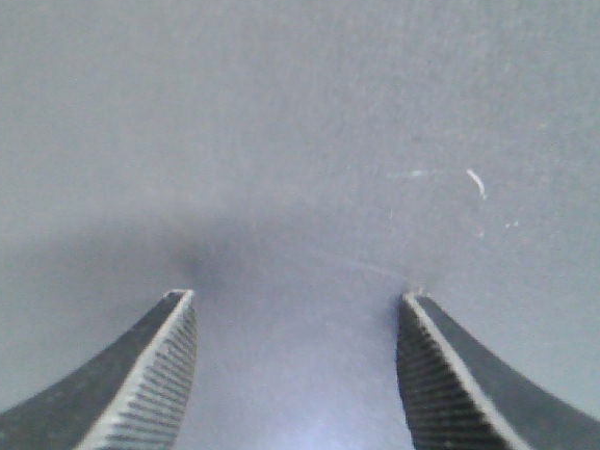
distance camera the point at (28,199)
4.7 inches.
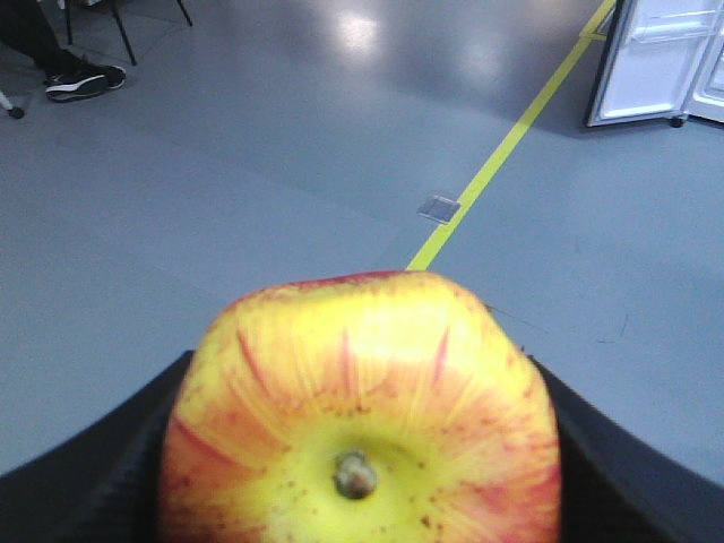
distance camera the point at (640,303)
62.0 inches.
